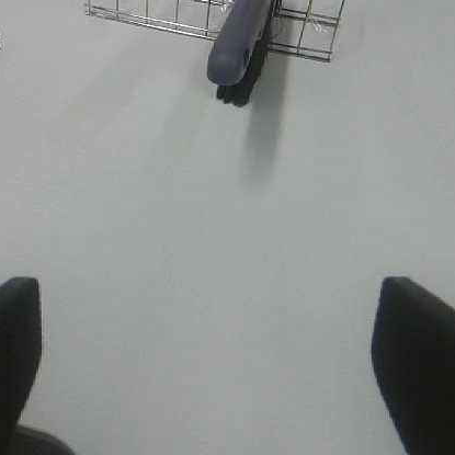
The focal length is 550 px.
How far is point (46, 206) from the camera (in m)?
0.457
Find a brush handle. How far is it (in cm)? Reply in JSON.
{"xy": [228, 59], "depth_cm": 39.2}
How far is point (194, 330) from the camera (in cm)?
39.2
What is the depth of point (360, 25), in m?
0.688
